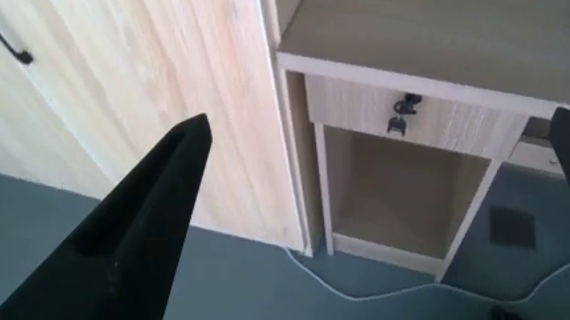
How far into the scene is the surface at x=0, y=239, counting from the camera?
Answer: About 120.2 cm.
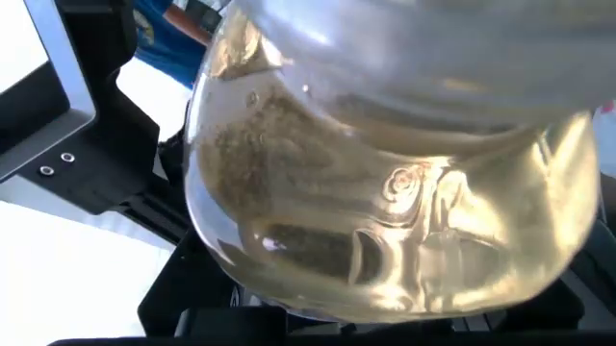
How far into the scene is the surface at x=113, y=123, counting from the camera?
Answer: About 21.0 cm.
